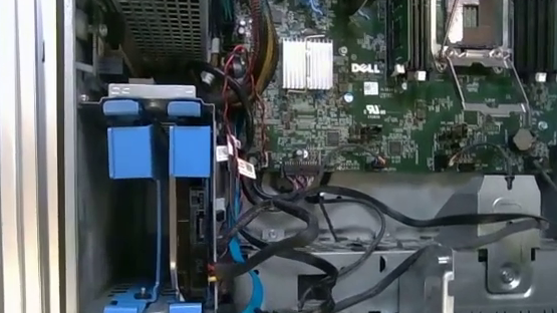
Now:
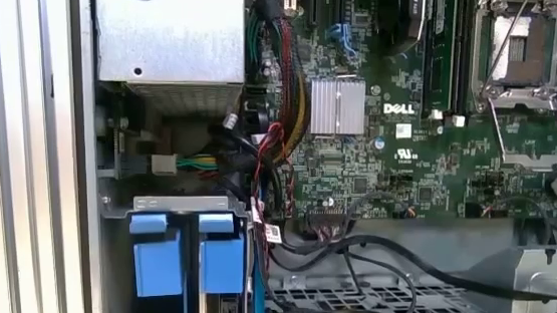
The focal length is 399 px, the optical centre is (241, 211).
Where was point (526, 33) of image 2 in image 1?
[477, 2]
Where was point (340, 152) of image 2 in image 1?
[312, 107]
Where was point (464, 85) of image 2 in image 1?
[423, 45]
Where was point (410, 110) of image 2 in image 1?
[376, 70]
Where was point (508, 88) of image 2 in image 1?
[464, 50]
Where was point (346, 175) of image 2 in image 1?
[319, 128]
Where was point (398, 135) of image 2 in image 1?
[366, 92]
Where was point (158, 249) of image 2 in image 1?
[130, 133]
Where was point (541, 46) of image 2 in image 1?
[492, 14]
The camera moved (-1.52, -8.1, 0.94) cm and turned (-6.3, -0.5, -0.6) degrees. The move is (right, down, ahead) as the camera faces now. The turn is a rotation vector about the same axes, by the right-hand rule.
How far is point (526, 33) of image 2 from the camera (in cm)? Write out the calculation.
Same point in image 1: (477, 2)
Lens distortion: small
With the camera's turn undone = (477, 2) rotated by (6.3, 0.5, 0.6) degrees = (501, -56)
Shift in y = -56 − 33 = -89 px
Pixels from centre = -56 − 211 = -267 px
Depth = (focal length × move down − pixels from centre × move ahead) / shift = (399 × (-8.1) − (-267) × 0.94) / (-89) = (-3231.9 − (-250.98)) / (-89) = -2980.92 / (-89) = 33.5 cm
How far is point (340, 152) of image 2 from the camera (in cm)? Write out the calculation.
Same point in image 1: (312, 107)
Lens distortion: small
With the camera's turn undone = (312, 107) rotated by (6.3, 0.5, 0.6) degrees = (320, 59)
Shift in y = 59 − 152 = -93 px
Pixels from centre = 59 − 211 = -152 px
Depth = (focal length × move down − pixels from centre × move ahead) / shift = (399 × (-8.1) − (-152) × 0.94) / (-93) = (-3231.9 − (-142.88)) / (-93) = -3089.02 / (-93) = 33.2 cm
